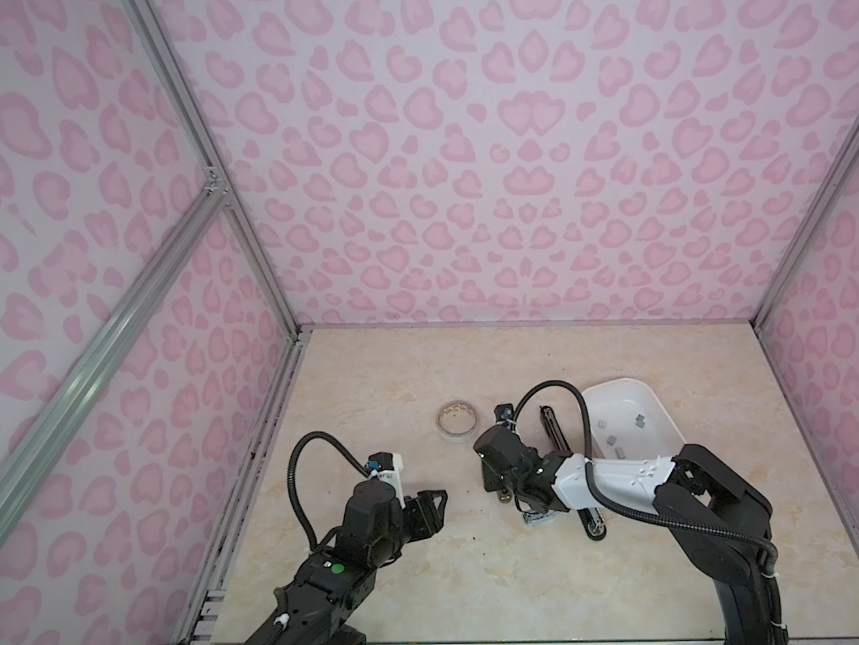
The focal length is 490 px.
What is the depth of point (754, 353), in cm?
118.3
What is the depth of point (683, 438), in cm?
94.7
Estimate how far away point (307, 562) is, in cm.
61.4
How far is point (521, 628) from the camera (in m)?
0.798
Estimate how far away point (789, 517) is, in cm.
90.7
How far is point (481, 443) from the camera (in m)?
0.751
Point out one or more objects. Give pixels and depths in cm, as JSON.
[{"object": "clear tape roll", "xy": [456, 418], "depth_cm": 105.6}]
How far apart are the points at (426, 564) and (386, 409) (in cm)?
35.4
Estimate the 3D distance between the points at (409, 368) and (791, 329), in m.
0.905
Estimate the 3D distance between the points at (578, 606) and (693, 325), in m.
0.746
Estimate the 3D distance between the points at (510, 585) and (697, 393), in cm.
58.9
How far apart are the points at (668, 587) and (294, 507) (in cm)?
61.9
